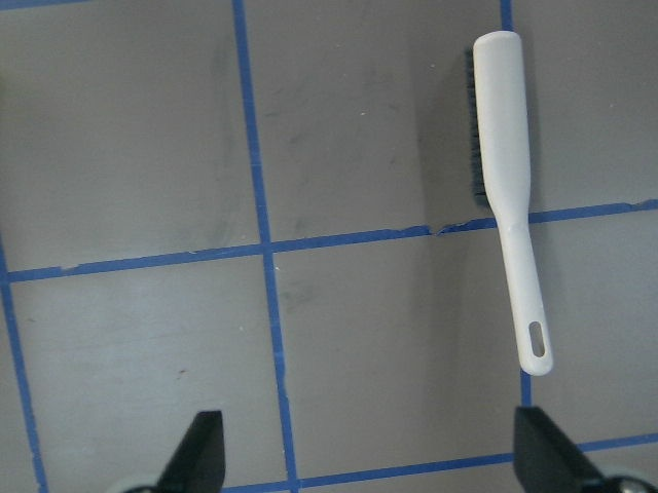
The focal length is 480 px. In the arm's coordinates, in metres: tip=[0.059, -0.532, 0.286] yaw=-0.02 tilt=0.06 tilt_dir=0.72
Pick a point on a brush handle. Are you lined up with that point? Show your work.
Brush handle: pixel (497, 50)
Spot straight below the gripper: (333, 289)
Gap right in the image ≈ 0.130 m
Gap up in the image ≈ 0.196 m
Image right, in the arm's axes = (cos(yaw), sin(yaw)) = (cos(-0.02), sin(-0.02)) = (1.000, -0.020)
Image up, in the arm's axes = (-sin(yaw), cos(yaw)) = (0.020, 1.000)
Move = gap right × image right + gap up × image up = 0.130 × (1.000, -0.020) + 0.196 × (0.020, 1.000) = (0.134, 0.193) m
New position = tip + move = (0.059, -0.532) + (0.134, 0.193) = (0.193, -0.339) m
Distance to move = √(0.134² + 0.193²) = 0.235 m
Lined up (within 0.02 m)? 0.235 ≥ 0.02, so no
